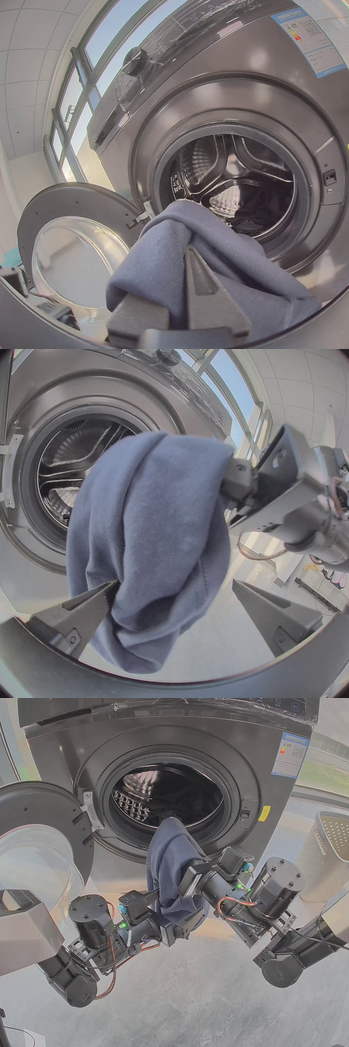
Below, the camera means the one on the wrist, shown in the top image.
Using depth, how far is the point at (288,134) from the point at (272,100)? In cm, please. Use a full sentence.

From the point at (288,134) to the point at (272,100) it is 5.2 centimetres.

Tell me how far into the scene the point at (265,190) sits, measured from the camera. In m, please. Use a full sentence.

In this image, the depth of the point at (265,190) is roughly 0.351 metres.

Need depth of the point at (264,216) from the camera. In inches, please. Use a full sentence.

In camera coordinates, the point at (264,216) has a depth of 12.6 inches.

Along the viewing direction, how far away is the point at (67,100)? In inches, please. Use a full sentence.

The point at (67,100) lies at roughly 66.9 inches from the camera.

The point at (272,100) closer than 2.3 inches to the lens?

nope

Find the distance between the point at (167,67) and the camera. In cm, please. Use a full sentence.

The range from the camera to the point at (167,67) is 18.3 centimetres.

